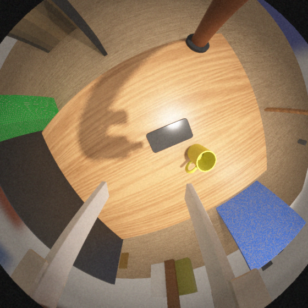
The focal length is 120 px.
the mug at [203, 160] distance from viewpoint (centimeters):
38.5
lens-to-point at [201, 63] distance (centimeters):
31.2
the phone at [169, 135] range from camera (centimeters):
38.1
